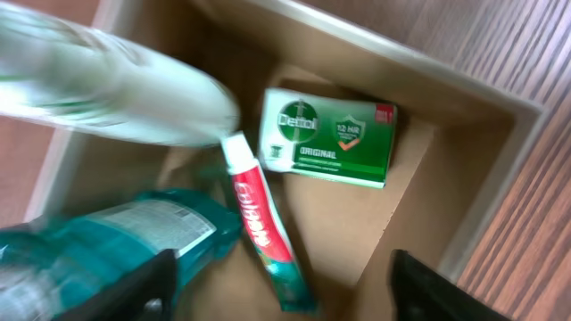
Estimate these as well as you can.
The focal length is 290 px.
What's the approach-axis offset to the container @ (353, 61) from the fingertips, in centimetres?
7.6 centimetres more.
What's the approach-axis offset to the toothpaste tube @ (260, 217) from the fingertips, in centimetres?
8.6 centimetres more.
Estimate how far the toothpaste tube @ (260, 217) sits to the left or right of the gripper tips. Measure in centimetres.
1.6 centimetres to the left, roughly.
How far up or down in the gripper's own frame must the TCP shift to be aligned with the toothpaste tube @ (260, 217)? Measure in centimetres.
You'd move 4.6 centimetres down.
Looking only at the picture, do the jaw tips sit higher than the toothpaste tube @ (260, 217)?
No.
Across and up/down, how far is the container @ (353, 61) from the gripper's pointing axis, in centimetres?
Move the gripper 3.3 centimetres to the right and 5.4 centimetres up.
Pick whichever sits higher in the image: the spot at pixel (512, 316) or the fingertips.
In the image, the fingertips appear higher than the spot at pixel (512, 316).
